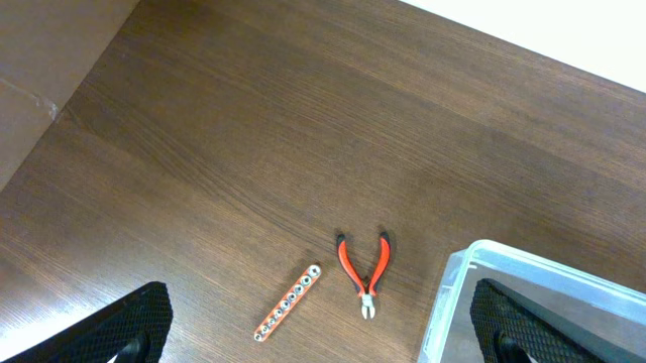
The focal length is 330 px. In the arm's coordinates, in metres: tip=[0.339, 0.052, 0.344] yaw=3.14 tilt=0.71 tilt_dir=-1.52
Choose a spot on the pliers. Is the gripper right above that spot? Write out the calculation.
Pliers: at (366, 291)
Going straight down, the gripper lands at: (335, 274)
Offset right in the image ≈ 0.040 m
Offset up in the image ≈ -0.021 m
Image right, in the arm's axes = (cos(yaw), sin(yaw)) = (cos(3.14), sin(3.14)) = (-1.000, 0.002)
Image up, in the arm's axes = (-sin(yaw), cos(yaw)) = (-0.002, -1.000)
Move = offset right × image right + offset up × image up = 0.040 × (-1.000, 0.002) + (-0.021) × (-0.002, -1.000) = (-0.040, 0.021) m
Target = tip + move = (0.339, 0.052) + (-0.040, 0.021) = (0.299, 0.073) m
Length of the move = √((-0.040)² + 0.021²) = 0.045 m
Lined up (within 0.02 m)? 0.045 ≥ 0.02, so no
